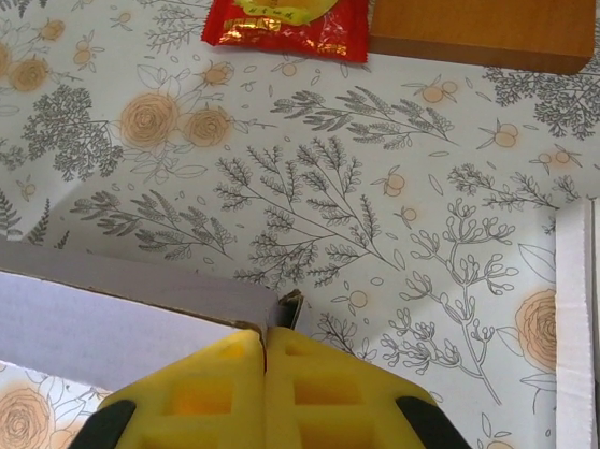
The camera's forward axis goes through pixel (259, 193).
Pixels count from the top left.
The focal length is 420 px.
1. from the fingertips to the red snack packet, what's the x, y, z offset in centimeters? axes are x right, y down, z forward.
(1.5, -16.0, 17.8)
